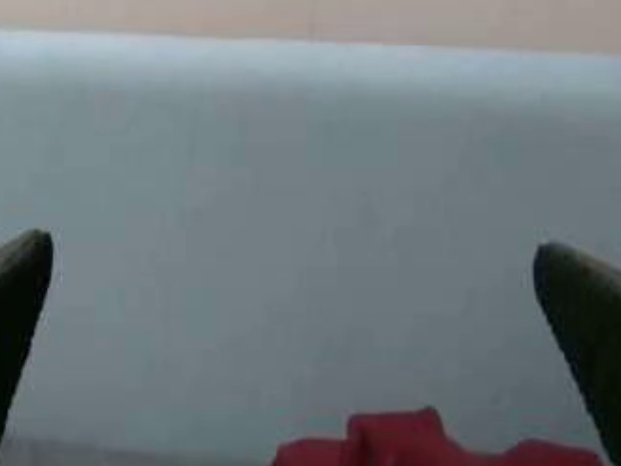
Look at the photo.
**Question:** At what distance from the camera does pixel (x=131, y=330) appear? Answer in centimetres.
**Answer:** 73.9 centimetres

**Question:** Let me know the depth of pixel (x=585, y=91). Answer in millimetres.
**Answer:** 719 millimetres

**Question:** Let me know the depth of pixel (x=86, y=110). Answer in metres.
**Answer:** 0.693 metres

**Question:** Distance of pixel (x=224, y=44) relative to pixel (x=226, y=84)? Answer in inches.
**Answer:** 1.6 inches

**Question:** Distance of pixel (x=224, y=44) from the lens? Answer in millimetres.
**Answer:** 713 millimetres

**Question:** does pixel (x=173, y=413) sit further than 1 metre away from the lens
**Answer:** no

